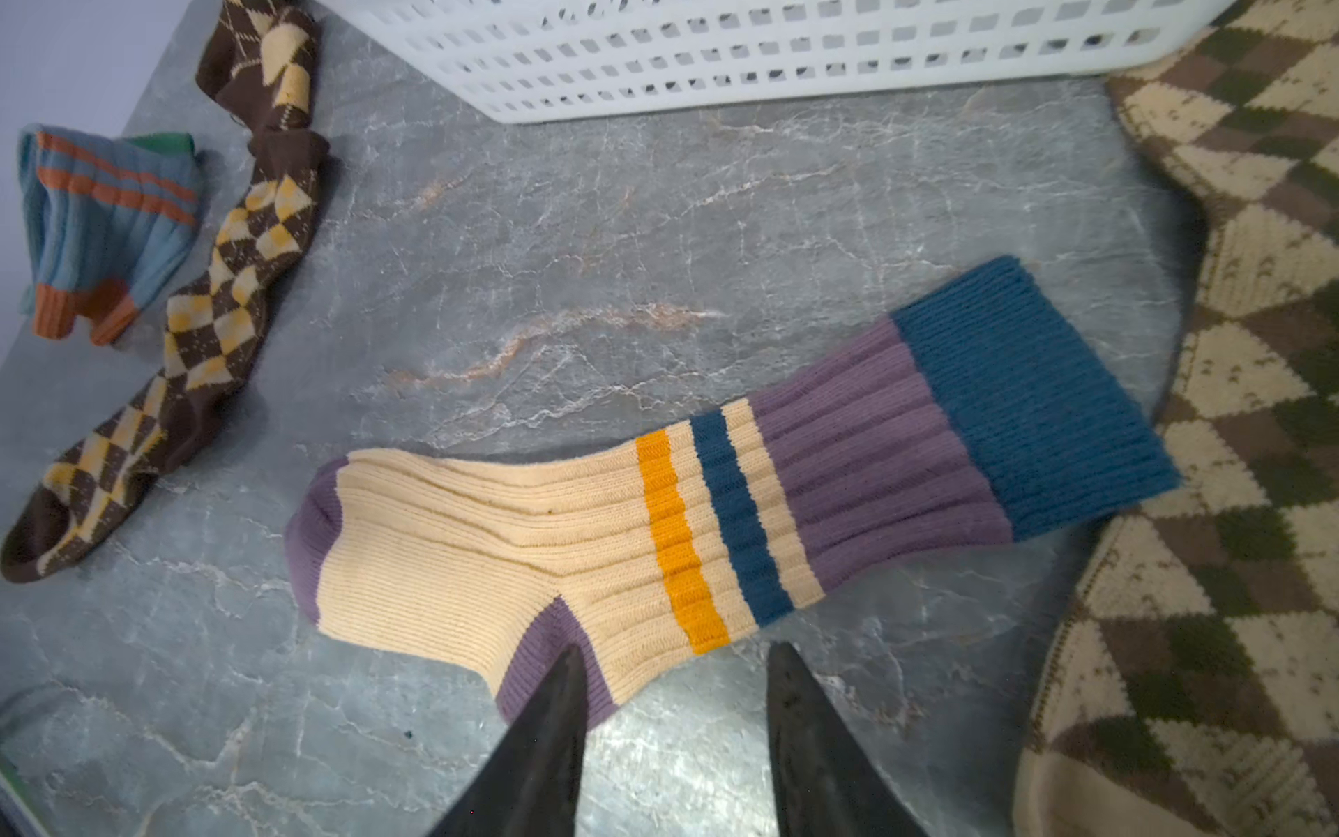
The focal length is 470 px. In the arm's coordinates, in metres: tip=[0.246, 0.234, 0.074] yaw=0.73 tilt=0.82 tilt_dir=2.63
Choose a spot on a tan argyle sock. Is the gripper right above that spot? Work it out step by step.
Tan argyle sock: pixel (1183, 736)
Going straight down, the gripper lands at: (737, 635)
Offset right in the image ≈ 0.106 m
Offset up in the image ≈ -0.016 m
Image right, in the arm's axes = (cos(yaw), sin(yaw)) = (cos(0.73), sin(0.73)) = (0.745, 0.667)
Image up, in the arm's axes = (-sin(yaw), cos(yaw)) = (-0.667, 0.745)
Move = offset right × image right + offset up × image up = 0.106 × (0.745, 0.667) + (-0.016) × (-0.667, 0.745) = (0.090, 0.059) m
New position = tip + move = (0.246, 0.234) + (0.090, 0.059) = (0.336, 0.293) m
Distance to move = √(0.090² + 0.059²) = 0.108 m
Lined up (within 0.02 m)? 0.108 ≥ 0.02, so no
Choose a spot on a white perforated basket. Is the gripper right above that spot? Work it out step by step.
White perforated basket: pixel (537, 62)
Going straight down, the gripper lands at: (737, 635)
Offset right in the image ≈ -0.066 m
Offset up in the image ≈ 0.200 m
Image right, in the arm's axes = (cos(yaw), sin(yaw)) = (cos(0.73), sin(0.73)) = (0.745, 0.667)
Image up, in the arm's axes = (-sin(yaw), cos(yaw)) = (-0.667, 0.745)
Move = offset right × image right + offset up × image up = -0.066 × (0.745, 0.667) + 0.200 × (-0.667, 0.745) = (-0.183, 0.105) m
New position = tip + move = (0.246, 0.234) + (-0.183, 0.105) = (0.063, 0.339) m
Distance to move = √((-0.183)² + 0.105²) = 0.211 m
Lined up (within 0.02 m)? 0.211 ≥ 0.02, so no
